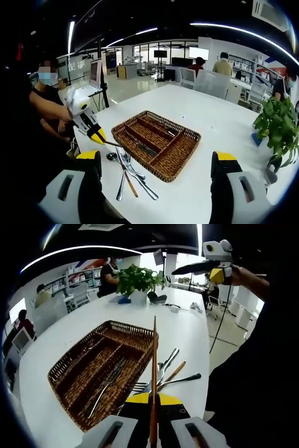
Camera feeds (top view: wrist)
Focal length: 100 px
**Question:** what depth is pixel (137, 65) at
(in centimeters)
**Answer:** about 526.1 cm

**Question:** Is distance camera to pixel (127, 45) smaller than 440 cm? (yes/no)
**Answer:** no

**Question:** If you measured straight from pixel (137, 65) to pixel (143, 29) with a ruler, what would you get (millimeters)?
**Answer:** about 2188 mm

